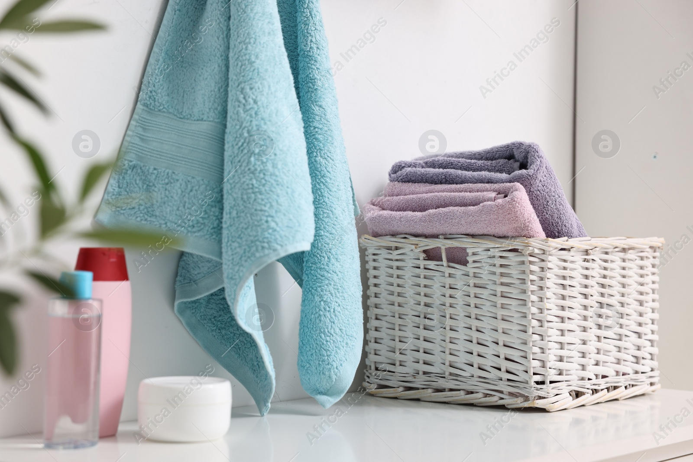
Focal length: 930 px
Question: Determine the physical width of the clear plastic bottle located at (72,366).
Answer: About 0.047 metres.

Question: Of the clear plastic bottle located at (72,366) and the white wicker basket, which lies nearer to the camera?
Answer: The clear plastic bottle.

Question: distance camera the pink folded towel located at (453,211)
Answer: About 1.060 metres.

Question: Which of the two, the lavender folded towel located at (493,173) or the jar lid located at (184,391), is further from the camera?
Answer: The lavender folded towel.

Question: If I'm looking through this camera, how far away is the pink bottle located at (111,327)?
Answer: About 0.915 metres.

